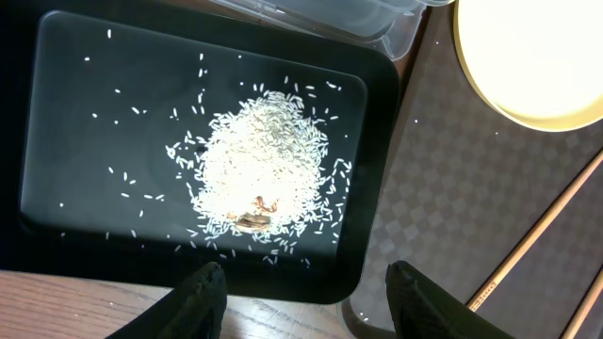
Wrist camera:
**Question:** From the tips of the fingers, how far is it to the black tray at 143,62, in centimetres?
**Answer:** 20.7 cm

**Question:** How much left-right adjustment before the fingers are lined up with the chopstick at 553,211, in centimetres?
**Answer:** Right: 23.3 cm

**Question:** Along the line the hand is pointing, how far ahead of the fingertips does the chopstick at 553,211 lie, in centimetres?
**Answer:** 16.7 cm

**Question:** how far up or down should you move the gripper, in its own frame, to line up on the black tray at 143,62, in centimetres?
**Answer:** Up: 4.5 cm

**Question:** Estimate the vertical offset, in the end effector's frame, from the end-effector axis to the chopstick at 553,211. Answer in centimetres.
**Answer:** Down: 8.7 cm

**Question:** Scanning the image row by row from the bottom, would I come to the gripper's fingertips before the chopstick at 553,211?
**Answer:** Yes

